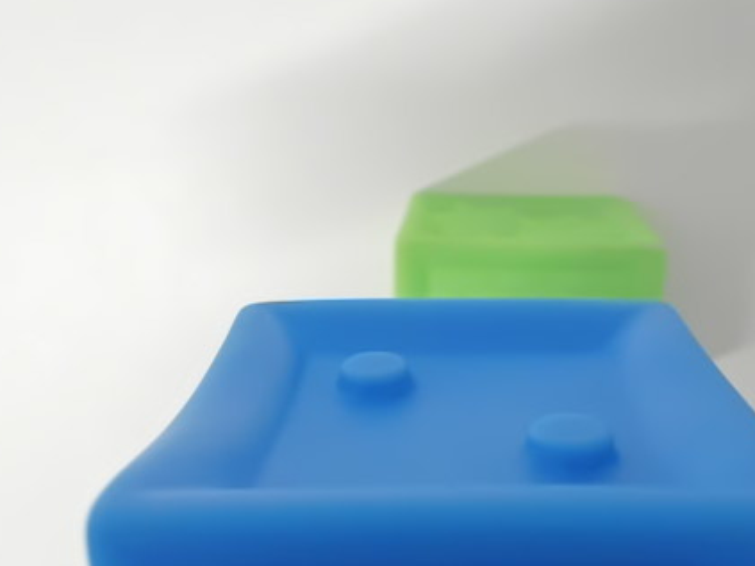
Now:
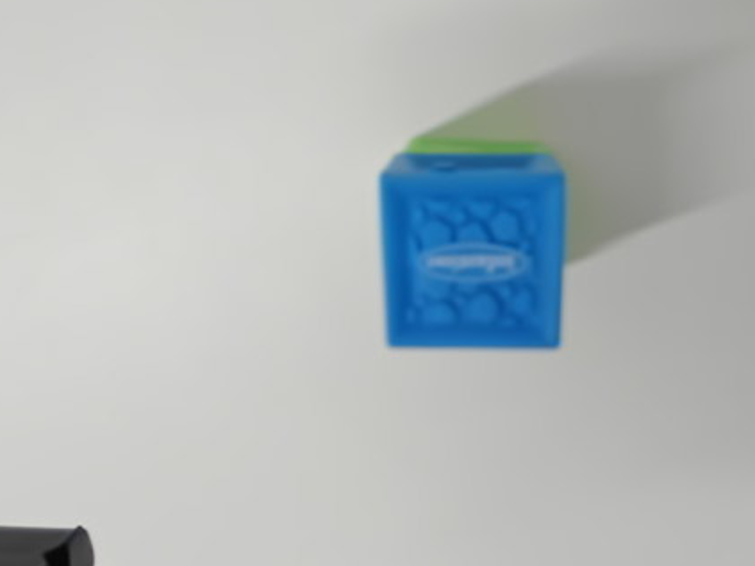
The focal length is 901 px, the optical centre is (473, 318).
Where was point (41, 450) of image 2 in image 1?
out of view
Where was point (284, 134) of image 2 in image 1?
[208, 190]
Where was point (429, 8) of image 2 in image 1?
out of view
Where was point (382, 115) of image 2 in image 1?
[364, 158]
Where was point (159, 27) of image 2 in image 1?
out of view
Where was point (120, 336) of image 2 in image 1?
out of view
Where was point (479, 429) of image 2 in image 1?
out of view
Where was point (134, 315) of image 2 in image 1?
out of view
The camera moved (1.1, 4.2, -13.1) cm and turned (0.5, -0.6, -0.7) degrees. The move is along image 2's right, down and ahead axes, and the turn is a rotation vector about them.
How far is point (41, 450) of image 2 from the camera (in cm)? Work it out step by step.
Match in image 1: out of view, so can't triangulate
Estimated depth: about 39.7 cm
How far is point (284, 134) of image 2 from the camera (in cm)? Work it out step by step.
Match in image 1: (208, 190)
Lens distortion: small
Corrected for the turn = (208, 190) rotated by (-0.5, 0.6, 0.7) degrees = (220, 195)
Parallax in x = 220 - 284 = -64 px
Pixels from centre = 220 - 473 = -253 px
Depth = (focal length * move right - pixels from centre * move ahead) / parallax = (901 * 1.1 - (-253) * (-13.1)) / (-64) = (991.1 - 3314.3) / (-64) = -2323.2 / (-64) = 36.3 cm
